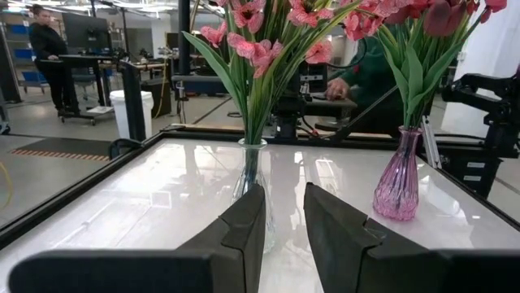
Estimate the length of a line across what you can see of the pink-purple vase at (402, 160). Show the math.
Real size: about 14.5 cm
Endpoints: (393, 218), (407, 129)
Size in pixels = sqrt((407 - 393)^2 + (218 - 129)^2) = 90 px
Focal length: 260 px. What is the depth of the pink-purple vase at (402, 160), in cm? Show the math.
Depth = focal length * real size / size in pixels = 260 * 14.5 / 90 = 41.9 cm
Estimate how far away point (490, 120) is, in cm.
76.2
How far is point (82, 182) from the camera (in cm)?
48.8
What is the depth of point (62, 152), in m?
3.073
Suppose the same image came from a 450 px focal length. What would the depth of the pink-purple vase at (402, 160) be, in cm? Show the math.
Depth = focal length * real size / size in pixels = 450 * 14.5 / 90 = 72.5 cm
